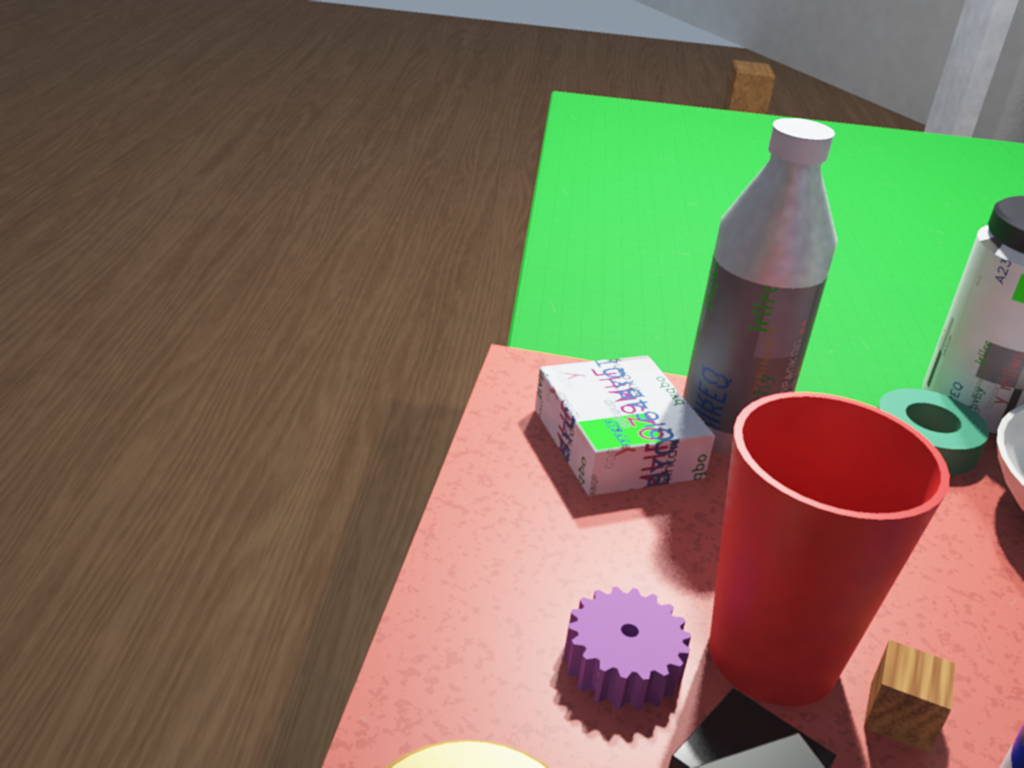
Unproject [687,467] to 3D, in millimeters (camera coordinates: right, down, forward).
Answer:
(95, 45, 540)

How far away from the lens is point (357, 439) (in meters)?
1.827

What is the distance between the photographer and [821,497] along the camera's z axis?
0.434 m

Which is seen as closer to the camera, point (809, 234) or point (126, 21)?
point (809, 234)

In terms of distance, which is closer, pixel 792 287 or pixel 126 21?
pixel 792 287

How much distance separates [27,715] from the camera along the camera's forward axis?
1.273 metres

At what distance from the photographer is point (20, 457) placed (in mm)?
1701

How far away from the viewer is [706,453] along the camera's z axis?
0.539 m

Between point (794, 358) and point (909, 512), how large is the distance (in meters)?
0.196

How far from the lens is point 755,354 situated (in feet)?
1.750

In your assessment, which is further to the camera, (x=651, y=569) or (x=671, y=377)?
(x=671, y=377)

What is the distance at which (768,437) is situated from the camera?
0.418 m

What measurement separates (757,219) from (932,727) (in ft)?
0.817

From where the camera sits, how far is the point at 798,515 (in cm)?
35.8

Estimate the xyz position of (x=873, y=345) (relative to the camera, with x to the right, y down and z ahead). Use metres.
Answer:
(0.255, -0.027, 0.702)

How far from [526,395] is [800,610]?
0.257 meters

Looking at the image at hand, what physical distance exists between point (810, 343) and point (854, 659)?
11.72 inches

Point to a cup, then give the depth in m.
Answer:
(811, 551), 0.365 m
